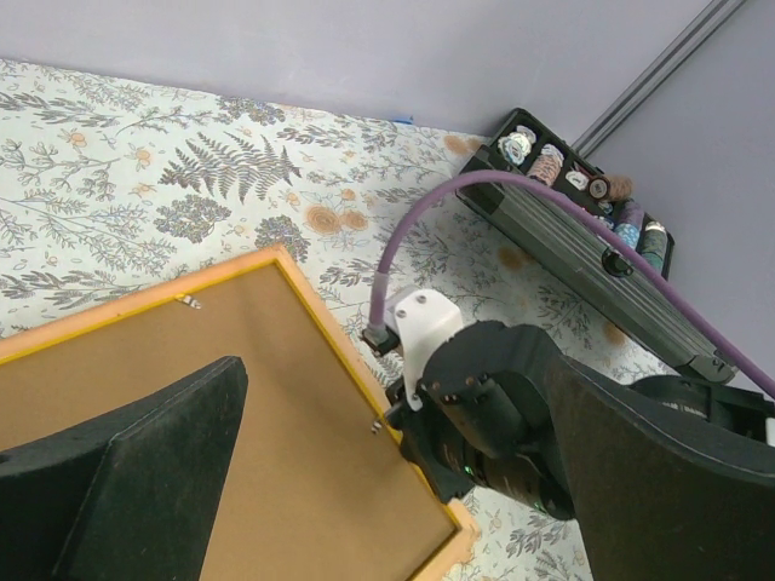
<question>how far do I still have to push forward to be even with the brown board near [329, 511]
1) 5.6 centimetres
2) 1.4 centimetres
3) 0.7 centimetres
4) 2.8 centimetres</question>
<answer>1</answer>
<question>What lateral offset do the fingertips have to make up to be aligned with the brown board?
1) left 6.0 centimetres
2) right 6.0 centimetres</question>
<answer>1</answer>
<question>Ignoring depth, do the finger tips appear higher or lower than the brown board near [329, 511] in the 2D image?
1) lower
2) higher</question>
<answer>2</answer>
